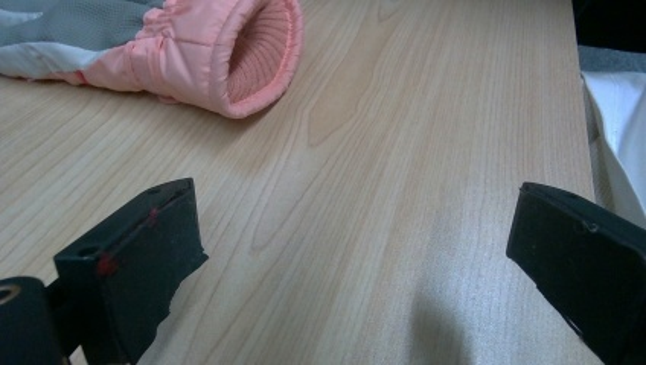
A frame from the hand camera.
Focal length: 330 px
From the viewpoint of this photo, the surface at [307, 183] is 6in away.
Between the surface at [189, 99] and the surface at [434, 309], the nearer to the camera turns out to be the surface at [434, 309].
The estimated depth of the surface at [105, 186] from the camera is 6in.
